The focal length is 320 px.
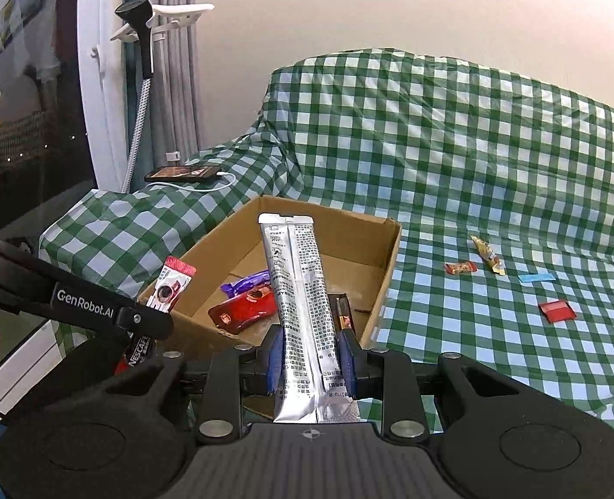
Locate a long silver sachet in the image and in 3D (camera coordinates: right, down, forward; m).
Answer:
(300,297), at (-0.003, 0.021, 0.146)

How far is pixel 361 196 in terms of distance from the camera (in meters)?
0.826

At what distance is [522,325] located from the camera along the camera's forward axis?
480 millimetres

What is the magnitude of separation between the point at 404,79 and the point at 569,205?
0.538 metres

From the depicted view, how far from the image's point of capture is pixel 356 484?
42 mm

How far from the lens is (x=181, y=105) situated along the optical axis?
1009mm

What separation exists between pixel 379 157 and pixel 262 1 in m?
0.685

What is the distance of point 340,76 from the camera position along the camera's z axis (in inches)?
29.69

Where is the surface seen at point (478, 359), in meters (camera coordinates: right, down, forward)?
(0.264, 0.168, 0.428)

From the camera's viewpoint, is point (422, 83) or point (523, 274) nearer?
point (523, 274)

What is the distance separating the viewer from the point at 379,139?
0.768 m

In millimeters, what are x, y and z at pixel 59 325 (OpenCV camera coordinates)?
(-428, 127, 427)

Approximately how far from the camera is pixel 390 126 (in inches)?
29.50

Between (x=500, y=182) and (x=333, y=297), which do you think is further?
(x=500, y=182)

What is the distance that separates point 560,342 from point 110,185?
1452 mm

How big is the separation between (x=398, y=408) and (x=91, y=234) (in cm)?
49.7

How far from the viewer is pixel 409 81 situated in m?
0.698

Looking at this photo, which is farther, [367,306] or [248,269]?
[248,269]
